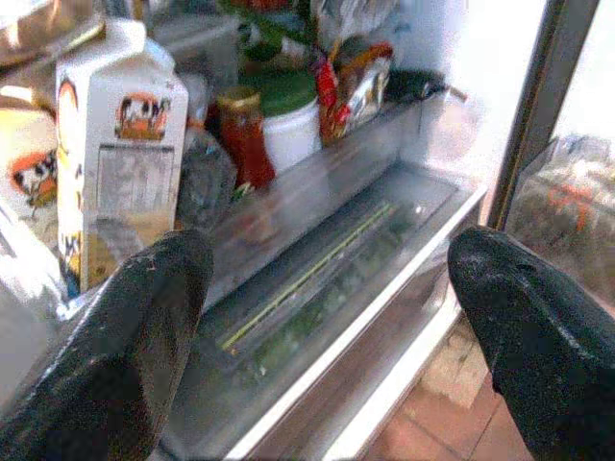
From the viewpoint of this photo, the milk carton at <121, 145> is 0.266 m away.
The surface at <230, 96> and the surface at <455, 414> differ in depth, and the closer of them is the surface at <230, 96>.
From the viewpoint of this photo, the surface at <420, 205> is 0.532 m away.
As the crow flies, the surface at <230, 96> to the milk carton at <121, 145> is 0.113 m.
